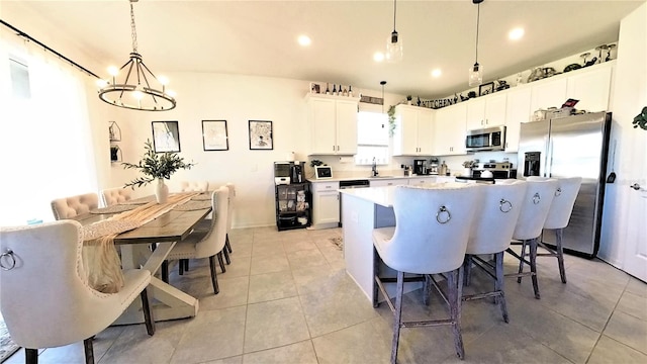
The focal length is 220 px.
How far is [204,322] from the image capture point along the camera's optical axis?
1.69 meters

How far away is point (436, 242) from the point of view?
3.97 feet

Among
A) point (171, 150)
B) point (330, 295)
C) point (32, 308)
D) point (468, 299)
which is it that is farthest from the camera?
point (171, 150)

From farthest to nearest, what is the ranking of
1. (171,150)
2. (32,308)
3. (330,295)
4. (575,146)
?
(171,150)
(575,146)
(330,295)
(32,308)

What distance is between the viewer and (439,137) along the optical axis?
493 centimetres

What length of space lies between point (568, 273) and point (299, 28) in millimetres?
3947

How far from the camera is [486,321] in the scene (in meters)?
1.64

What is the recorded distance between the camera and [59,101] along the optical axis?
2459 millimetres

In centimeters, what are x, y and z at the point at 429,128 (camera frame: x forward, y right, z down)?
(500, 238, -120)

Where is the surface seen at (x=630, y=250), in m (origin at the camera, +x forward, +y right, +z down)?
(2.28, 3.15, 0.70)

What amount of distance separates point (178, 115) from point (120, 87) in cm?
216

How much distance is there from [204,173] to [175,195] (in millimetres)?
1218

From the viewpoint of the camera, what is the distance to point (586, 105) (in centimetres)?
285

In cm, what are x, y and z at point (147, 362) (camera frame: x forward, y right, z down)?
(135, -107, 110)

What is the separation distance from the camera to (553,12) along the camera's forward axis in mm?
2332

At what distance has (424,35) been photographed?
275 centimetres

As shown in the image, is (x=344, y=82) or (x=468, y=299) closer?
(x=468, y=299)

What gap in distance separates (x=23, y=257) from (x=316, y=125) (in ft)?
11.9

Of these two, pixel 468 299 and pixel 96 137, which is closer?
pixel 468 299

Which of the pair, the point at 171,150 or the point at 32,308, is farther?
the point at 171,150

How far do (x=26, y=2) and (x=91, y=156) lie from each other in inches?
61.9

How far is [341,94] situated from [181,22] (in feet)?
8.51

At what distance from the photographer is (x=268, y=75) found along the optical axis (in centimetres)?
398
